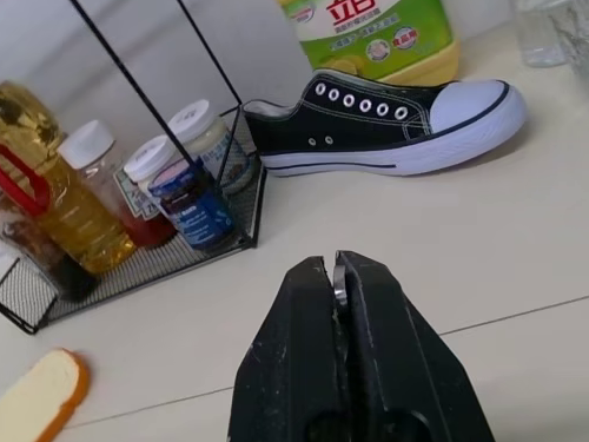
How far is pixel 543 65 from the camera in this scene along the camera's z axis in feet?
1.397

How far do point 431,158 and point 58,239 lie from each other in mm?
392

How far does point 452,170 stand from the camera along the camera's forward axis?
38.0cm

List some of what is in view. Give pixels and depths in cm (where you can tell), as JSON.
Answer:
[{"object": "yellow detergent jug", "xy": [365, 8], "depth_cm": 43.3}, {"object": "counter", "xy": [573, 249]}]

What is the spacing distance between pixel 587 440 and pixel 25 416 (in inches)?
15.92

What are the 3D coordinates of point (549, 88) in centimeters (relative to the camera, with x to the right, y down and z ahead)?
(21.9, -11.3, 40.2)

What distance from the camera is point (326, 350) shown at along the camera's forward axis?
6.6 centimetres

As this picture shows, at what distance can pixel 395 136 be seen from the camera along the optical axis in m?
0.385

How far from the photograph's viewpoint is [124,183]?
48.1cm

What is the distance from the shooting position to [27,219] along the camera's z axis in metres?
0.477

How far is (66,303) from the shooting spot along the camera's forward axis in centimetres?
52.7

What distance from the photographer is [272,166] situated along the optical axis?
50.0cm

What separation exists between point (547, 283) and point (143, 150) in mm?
389

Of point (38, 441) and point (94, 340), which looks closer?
point (38, 441)

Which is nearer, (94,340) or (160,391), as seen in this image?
(160,391)

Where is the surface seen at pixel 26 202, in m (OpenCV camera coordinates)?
(-0.280, -0.020, 0.476)

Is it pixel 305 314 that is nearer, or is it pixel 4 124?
pixel 305 314

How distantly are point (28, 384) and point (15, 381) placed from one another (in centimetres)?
5.8
